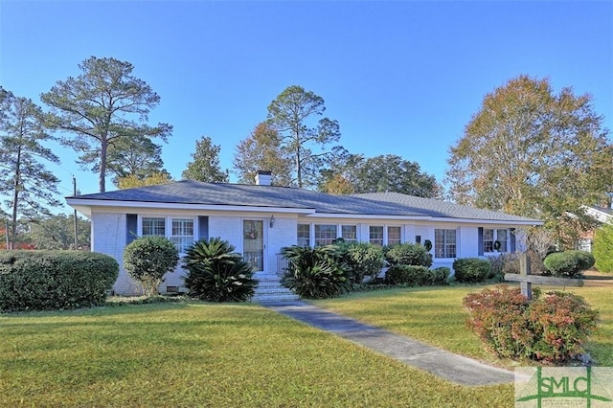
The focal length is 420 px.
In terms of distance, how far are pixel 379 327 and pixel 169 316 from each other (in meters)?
4.18

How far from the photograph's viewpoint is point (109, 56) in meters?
30.6

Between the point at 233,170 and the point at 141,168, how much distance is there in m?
7.58

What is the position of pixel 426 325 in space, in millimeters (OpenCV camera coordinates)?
(2234, 2252, 7785)

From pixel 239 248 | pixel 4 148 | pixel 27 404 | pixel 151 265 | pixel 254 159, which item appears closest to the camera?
pixel 27 404

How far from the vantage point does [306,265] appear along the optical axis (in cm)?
1226

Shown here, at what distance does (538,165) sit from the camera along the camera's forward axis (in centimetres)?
2770

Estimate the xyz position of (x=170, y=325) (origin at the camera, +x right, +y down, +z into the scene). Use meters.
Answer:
(-2.44, 2.18, 7.53)

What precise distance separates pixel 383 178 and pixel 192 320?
1333 inches

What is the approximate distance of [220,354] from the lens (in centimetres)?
557

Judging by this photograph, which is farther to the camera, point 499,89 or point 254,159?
point 254,159

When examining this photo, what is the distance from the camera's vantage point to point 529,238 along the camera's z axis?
2294 cm

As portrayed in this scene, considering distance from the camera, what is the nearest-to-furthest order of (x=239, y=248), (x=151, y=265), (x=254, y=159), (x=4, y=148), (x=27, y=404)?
(x=27, y=404) < (x=151, y=265) < (x=239, y=248) < (x=4, y=148) < (x=254, y=159)

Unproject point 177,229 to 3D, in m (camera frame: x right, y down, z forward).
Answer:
(-4.07, 0.80, 13.23)

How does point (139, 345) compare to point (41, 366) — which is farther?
point (139, 345)

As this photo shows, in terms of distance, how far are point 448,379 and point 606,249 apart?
65.9 feet

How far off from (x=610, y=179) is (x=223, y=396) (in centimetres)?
3029

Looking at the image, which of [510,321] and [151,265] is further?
[151,265]

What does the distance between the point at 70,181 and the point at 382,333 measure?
108 ft

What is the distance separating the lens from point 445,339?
6598mm

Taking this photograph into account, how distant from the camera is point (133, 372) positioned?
4.75 metres

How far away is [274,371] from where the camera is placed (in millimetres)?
4875

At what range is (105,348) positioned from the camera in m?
5.79
